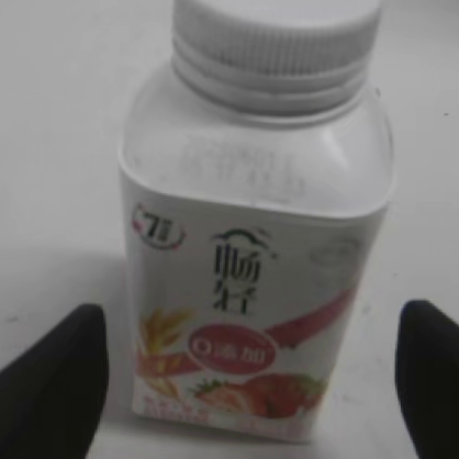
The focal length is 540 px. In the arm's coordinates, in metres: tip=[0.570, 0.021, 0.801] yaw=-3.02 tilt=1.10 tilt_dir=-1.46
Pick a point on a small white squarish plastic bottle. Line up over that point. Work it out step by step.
Small white squarish plastic bottle: at (256, 267)
Where the gripper would land: (252, 346)
Error right in the image ≈ 0.000 m
Error up in the image ≈ 0.007 m
Image right, in the arm's axes = (cos(yaw), sin(yaw)) = (cos(-3.02), sin(-3.02)) = (-0.993, -0.121)
Image up, in the arm's axes = (-sin(yaw), cos(yaw)) = (0.121, -0.993)
Move = error right × image right + error up × image up = 0.000 × (-0.993, -0.121) + 0.007 × (0.121, -0.993) = (0.001, -0.007) m
New position = tip + move = (0.570, 0.021) + (0.001, -0.007) = (0.571, 0.014) m
Distance to move = √(0.001² + (-0.007)²) = 0.007 m
Lined up already (within 0.02 m)? 0.007 < 0.02, so yes
